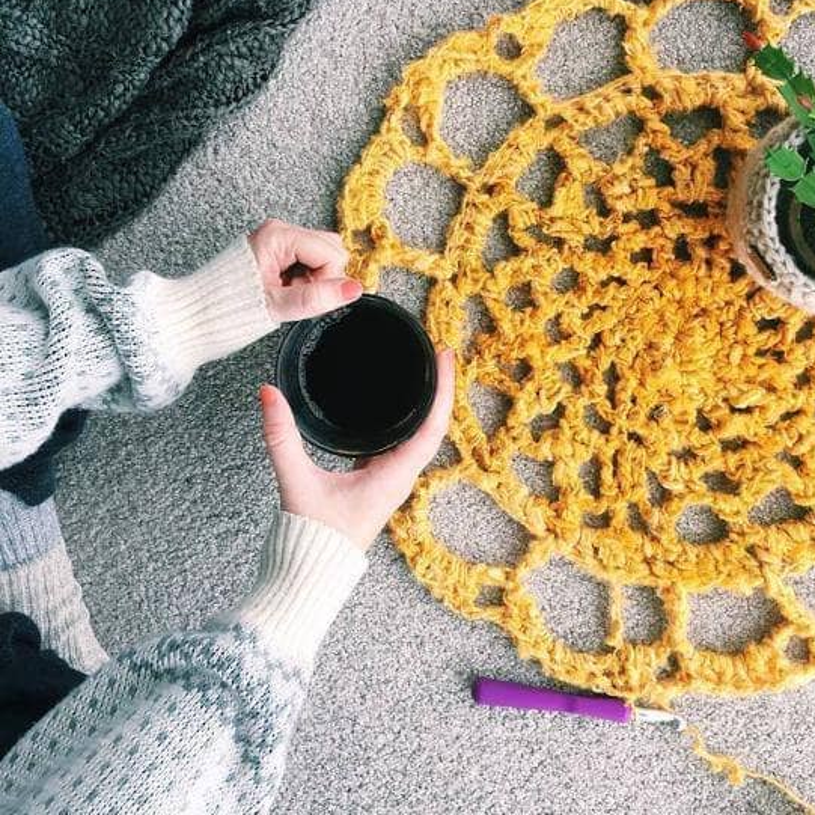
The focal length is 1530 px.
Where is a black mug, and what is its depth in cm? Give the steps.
Position in the image: (359, 377)
Endpoints: (293, 410), (430, 341)
Apparent size = sqrt((430 - 293)**2 + (410 - 341)**2) = 153 px
Physical size ~ 8.8 cm
Depth = focal length * physical size / apparent size = 1530 * 8.8 / 153 = 88.0 cm
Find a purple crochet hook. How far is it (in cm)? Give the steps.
Position in the image: (565, 702)
Endpoints: (472, 689), (683, 720)
Apparent size = sqrt((683 - 472)**2 + (720 - 689)**2) = 213 px
Physical size ~ 13.2 cm
Depth = focal length * physical size / apparent size = 1530 * 13.2 / 213 = 94.8 cm
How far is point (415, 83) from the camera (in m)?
0.94
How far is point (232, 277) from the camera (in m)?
0.88
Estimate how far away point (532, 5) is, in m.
0.93
